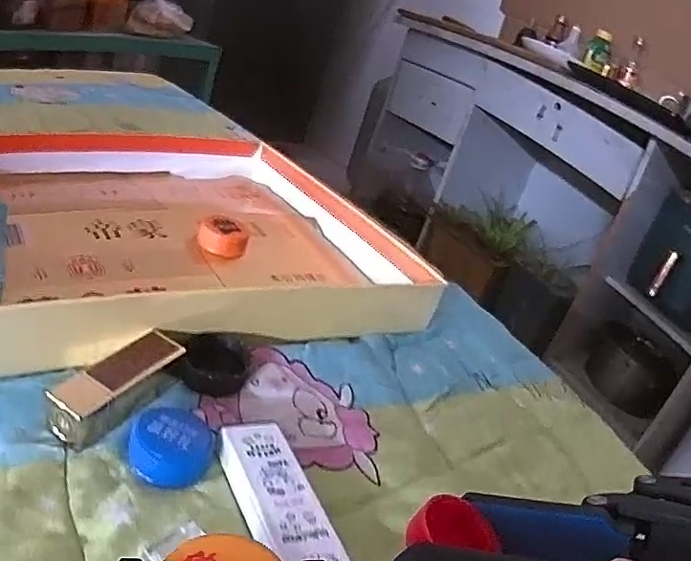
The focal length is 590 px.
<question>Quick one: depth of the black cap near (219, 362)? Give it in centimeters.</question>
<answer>24.5 cm.</answer>
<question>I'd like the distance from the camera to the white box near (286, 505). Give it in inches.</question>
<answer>7.2 in.</answer>
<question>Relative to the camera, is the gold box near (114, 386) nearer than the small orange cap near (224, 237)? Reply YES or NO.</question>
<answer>YES.</answer>
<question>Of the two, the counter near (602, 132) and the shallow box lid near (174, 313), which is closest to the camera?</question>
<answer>The shallow box lid.</answer>
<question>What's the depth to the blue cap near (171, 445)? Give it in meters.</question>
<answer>0.186 m.</answer>
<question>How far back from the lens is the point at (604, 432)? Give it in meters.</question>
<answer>0.329 m.</answer>
